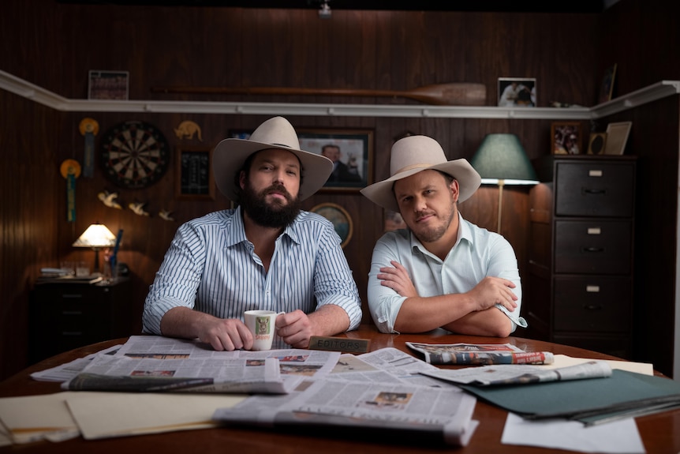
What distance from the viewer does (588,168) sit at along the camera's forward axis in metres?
3.99

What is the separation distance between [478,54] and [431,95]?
52 cm

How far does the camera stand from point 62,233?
4.82 m

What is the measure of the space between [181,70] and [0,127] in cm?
148

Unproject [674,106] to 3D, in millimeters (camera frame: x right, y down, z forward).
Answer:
(1980, -709, 3543)

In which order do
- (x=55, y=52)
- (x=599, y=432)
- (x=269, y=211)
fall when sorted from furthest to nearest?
(x=55, y=52), (x=269, y=211), (x=599, y=432)

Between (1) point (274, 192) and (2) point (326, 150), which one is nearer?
(1) point (274, 192)

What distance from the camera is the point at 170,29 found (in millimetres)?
4836

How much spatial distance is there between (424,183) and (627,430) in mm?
1428

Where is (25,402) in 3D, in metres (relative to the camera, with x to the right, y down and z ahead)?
(-0.58, 0.32, 1.11)

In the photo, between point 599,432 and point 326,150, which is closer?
point 599,432

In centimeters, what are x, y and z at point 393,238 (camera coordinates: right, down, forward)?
(21, 5, 241)

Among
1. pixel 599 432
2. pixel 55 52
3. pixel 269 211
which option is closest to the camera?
pixel 599 432

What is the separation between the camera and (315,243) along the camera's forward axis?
230cm

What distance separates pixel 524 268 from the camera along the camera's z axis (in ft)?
15.9

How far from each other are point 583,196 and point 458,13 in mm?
1851

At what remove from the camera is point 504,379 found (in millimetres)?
1195

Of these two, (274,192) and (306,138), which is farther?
(306,138)

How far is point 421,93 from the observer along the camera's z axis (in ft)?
15.8

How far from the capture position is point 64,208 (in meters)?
4.83

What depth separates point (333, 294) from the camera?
2.12 meters

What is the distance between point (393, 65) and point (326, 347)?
144 inches

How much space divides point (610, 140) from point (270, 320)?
12.0 ft
